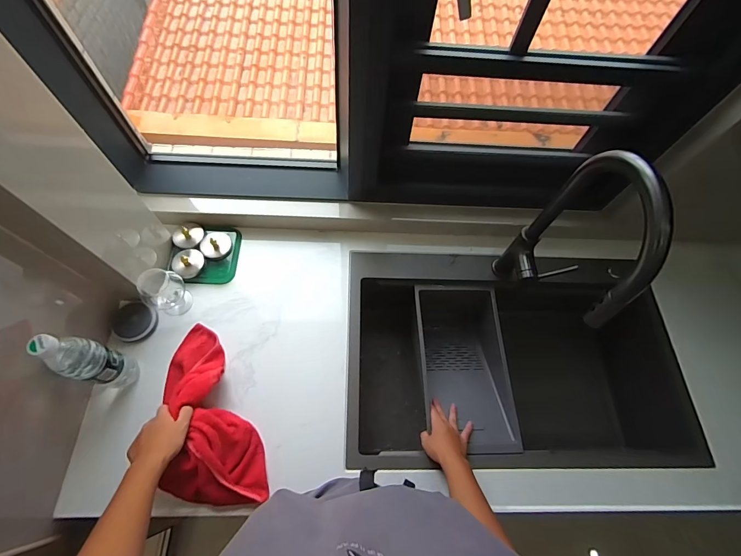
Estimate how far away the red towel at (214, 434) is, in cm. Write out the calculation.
Edges: (204, 325), (196, 504)
Physical size: about 33.8 cm
Size in pixels = sqrt((204 - 196)^2 + (504 - 325)^2) = 179 px
Focal length: about 360 px
Distance from the camera = focal length * physical size / size in pixels = 360 * 33.8 / 179 = 68.0 cm
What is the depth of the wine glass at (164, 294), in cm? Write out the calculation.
Edges: (143, 272), (188, 310)
Physical size: about 12.4 cm
Size in pixels = sqrt((188 - 143)^2 + (310 - 272)^2) = 59 px
Distance from the camera = focal length * physical size / size in pixels = 360 * 12.4 / 59 = 75.7 cm
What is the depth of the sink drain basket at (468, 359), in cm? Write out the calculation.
Edges: (448, 286), (479, 454)
Physical size: about 41.1 cm
Size in pixels = sqrt((479 - 448)^2 + (454 - 286)^2) = 171 px
Distance from the camera = focal length * physical size / size in pixels = 360 * 41.1 / 171 = 86.5 cm
